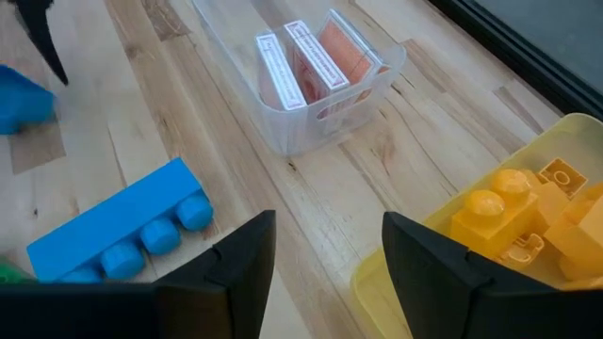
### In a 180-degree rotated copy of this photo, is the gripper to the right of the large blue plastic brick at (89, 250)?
No

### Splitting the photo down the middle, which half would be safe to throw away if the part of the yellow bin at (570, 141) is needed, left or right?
Left

